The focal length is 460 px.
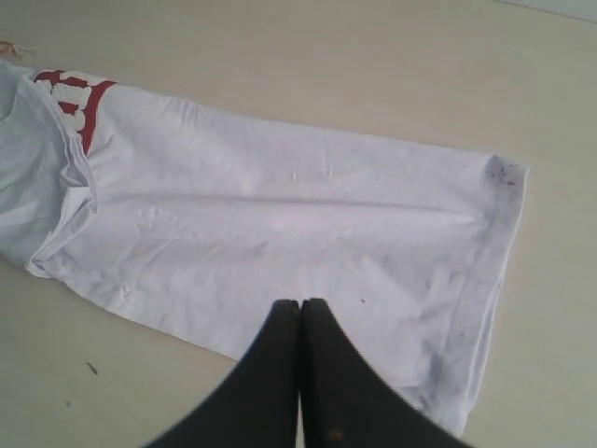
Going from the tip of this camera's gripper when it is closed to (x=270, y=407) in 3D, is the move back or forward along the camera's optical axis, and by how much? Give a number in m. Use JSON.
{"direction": "back", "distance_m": 0.050}

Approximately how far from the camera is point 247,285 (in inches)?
15.45

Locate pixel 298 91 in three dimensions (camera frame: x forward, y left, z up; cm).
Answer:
(46.6, -0.1, 11.5)

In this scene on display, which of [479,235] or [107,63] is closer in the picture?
[479,235]

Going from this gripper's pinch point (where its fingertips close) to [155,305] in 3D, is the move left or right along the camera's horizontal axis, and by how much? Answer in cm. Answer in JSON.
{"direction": "left", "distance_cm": 12.4}

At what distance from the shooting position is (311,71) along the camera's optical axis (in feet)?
1.554

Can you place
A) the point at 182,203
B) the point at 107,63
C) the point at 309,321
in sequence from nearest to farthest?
the point at 309,321 < the point at 182,203 < the point at 107,63

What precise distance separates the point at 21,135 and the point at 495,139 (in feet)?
1.525

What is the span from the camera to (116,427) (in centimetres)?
37.0

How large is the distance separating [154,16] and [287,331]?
527mm

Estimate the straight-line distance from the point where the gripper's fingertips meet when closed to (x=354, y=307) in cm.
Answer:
26.3

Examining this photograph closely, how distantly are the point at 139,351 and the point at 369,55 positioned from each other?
354 millimetres

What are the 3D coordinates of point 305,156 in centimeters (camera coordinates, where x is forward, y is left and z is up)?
(43.5, -0.8, 4.7)

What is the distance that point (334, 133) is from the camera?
440 millimetres

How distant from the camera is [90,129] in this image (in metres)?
0.466

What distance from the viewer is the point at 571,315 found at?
35.0cm

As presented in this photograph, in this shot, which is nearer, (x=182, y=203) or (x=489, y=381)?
(x=489, y=381)

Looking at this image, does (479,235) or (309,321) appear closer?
(309,321)

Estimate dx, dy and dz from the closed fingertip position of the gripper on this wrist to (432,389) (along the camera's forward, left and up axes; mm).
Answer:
(225, -99, -103)

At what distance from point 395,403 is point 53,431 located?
1.315 ft

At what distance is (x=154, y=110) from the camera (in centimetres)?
47.2

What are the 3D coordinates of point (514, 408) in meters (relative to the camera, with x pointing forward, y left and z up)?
(0.333, -0.156, -0.145)

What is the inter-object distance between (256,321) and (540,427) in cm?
22.1

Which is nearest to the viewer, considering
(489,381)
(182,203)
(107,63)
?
(489,381)

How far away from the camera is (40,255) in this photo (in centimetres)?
41.7

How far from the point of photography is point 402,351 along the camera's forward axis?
35.8 cm

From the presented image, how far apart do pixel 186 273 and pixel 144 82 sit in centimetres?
22.4
